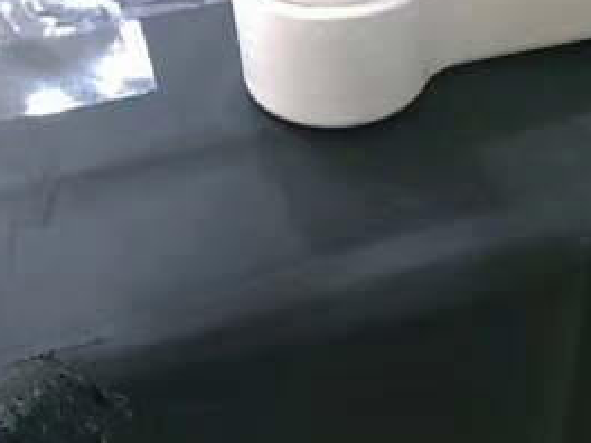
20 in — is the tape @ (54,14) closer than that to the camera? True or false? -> true
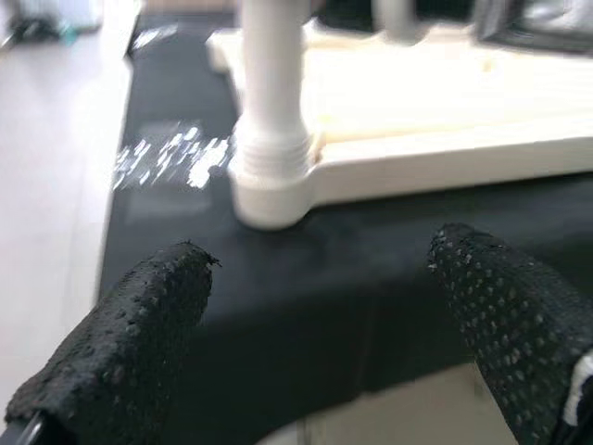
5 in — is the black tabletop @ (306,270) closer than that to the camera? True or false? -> false
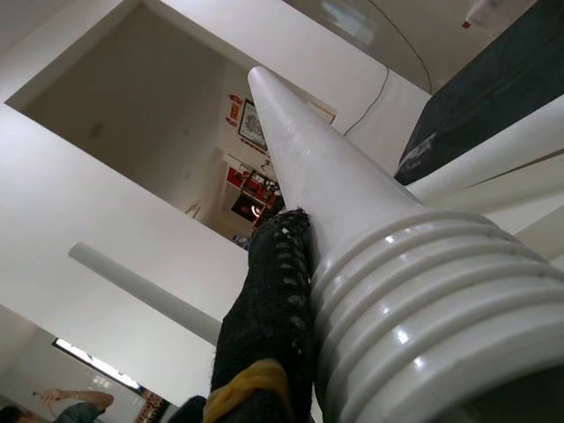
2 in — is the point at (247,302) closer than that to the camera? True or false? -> false
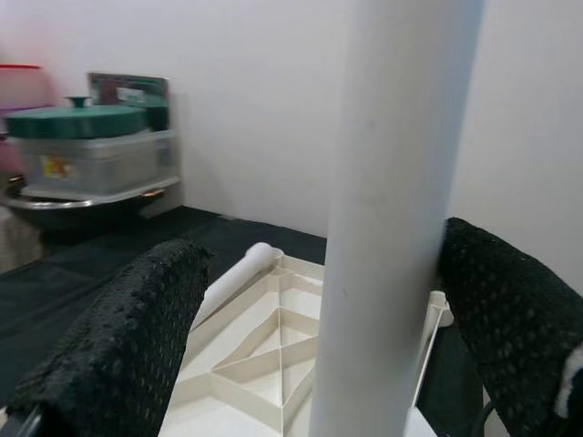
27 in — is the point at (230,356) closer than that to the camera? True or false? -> true
